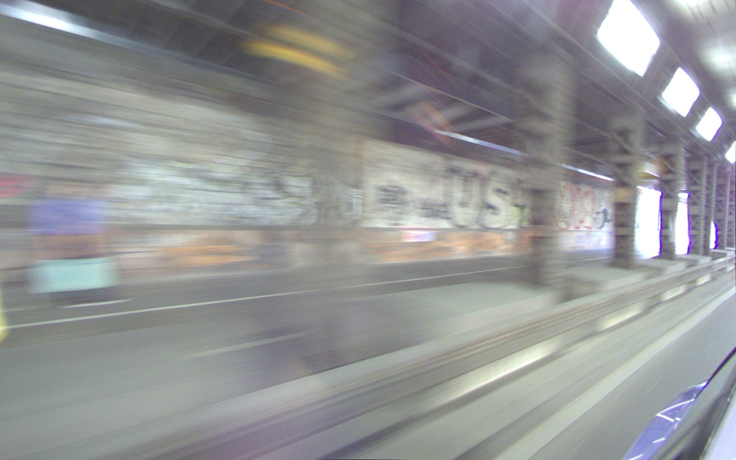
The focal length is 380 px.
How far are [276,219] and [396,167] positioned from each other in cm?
431

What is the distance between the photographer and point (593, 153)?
56.9 ft

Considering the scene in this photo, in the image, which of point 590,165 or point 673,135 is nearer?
point 673,135

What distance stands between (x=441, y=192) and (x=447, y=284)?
19.2 ft

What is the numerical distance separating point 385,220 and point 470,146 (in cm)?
500

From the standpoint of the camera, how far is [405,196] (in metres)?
12.1

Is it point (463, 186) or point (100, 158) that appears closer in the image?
point (100, 158)

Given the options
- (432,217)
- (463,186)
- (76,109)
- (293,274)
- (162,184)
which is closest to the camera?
(76,109)

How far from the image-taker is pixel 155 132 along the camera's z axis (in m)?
7.41

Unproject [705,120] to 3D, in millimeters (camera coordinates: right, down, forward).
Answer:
(8822, -2607, 9795)

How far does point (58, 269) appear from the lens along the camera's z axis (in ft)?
16.0

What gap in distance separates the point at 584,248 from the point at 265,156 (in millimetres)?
18094

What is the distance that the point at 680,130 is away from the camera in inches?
389

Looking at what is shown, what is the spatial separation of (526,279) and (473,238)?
9538mm

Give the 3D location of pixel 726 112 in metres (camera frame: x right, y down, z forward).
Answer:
(10.56, -3.17, 11.07)

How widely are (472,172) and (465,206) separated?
1274mm

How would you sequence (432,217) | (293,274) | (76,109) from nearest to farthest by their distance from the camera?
(76,109) → (293,274) → (432,217)

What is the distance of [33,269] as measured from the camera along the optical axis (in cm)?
506

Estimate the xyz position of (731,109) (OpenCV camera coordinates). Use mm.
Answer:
(10413, -3151, 10766)

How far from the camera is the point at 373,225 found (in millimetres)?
11047

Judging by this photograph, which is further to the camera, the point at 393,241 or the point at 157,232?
the point at 393,241

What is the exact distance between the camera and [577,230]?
20.6 m

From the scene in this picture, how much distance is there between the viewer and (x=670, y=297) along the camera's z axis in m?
7.29
